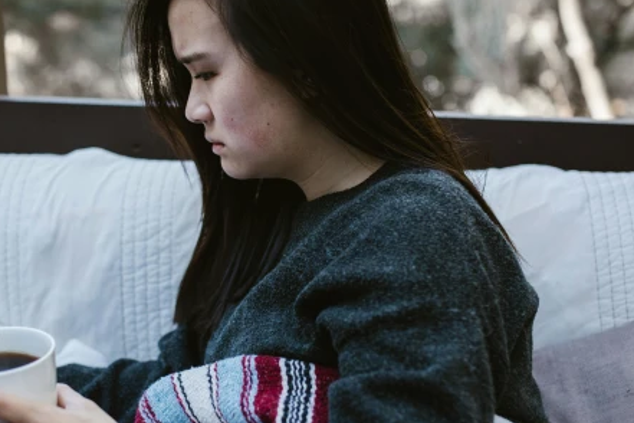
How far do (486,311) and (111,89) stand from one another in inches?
215

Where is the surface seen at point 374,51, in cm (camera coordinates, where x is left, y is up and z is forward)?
(-6, 17, 107)

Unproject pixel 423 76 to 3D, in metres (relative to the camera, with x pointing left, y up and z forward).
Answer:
(-0.62, 0.78, 5.82)

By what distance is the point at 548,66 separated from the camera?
18.4 feet

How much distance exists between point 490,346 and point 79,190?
885 mm

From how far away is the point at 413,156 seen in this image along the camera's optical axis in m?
1.09

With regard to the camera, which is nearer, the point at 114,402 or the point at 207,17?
the point at 207,17

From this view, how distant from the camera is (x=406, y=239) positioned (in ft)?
2.95

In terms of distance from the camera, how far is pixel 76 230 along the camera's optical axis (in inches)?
61.0

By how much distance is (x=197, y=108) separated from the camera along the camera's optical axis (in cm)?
107

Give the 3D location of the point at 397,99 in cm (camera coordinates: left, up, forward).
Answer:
(-9, 12, 110)

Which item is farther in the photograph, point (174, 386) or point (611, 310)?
point (611, 310)

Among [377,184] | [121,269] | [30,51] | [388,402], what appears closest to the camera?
[388,402]

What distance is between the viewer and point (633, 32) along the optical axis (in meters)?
5.49

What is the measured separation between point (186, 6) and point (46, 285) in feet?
2.18

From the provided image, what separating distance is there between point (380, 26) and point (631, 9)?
15.6 ft

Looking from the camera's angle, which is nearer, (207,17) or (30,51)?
(207,17)

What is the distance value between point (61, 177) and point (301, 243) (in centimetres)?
70

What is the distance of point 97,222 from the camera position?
1.55 meters

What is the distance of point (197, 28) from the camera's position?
1044 mm

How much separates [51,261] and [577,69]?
4.52 m

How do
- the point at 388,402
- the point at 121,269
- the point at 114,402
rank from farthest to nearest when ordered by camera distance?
the point at 121,269, the point at 114,402, the point at 388,402

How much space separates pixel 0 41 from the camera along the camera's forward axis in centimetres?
195
